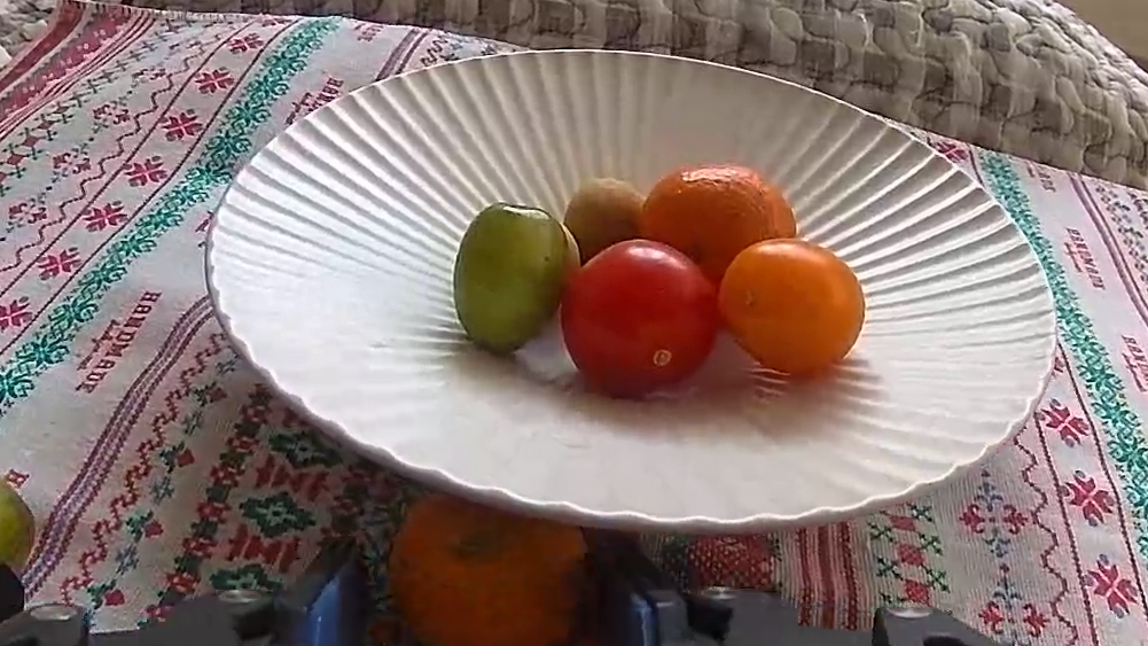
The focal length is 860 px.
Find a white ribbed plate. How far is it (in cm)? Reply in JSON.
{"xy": [371, 131], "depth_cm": 25.3}
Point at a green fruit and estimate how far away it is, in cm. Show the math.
Location: (510, 274)
Edge pixels: (477, 345), (539, 209)
Apparent size = √((539 − 477)² + (345 − 209)²) = 149 px
Physical size ≈ 3.6 cm
Depth = focal length × physical size ÷ apparent size = 860 × 3.6 ÷ 149 = 20.8 cm
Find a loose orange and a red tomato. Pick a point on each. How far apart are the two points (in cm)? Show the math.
Loose orange: pixel (486, 594), depth ≈ 14.2 cm
Red tomato: pixel (638, 314), depth ≈ 18.7 cm
Difference in the image plane ≈ 6.0 cm
Depth difference = 18.7 − 14.2 = 4.5 cm
Straight-line distance = √(difference in the image plane² + depth difference²) = √(6.0² + 4.5²) = 7.5 cm
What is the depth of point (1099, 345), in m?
0.23
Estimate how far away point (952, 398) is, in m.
0.16
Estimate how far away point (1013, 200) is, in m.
0.30
